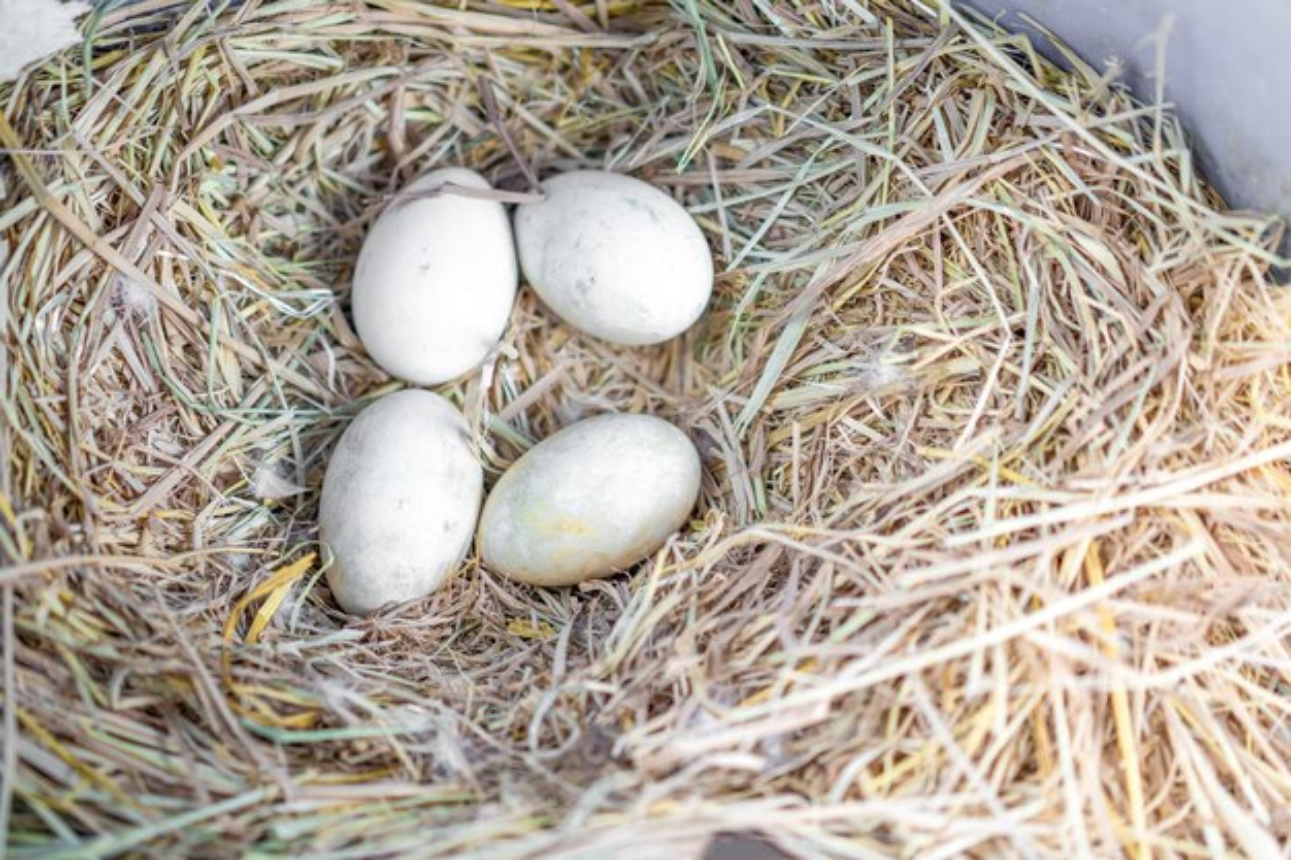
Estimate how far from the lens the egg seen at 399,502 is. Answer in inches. 24 in
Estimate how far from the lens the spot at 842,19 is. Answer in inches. 25 in
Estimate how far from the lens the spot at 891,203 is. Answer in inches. 24 in
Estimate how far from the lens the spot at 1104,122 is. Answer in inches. 23 in
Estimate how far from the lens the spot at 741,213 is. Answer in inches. 26 in
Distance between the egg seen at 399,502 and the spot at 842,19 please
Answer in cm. 22 cm
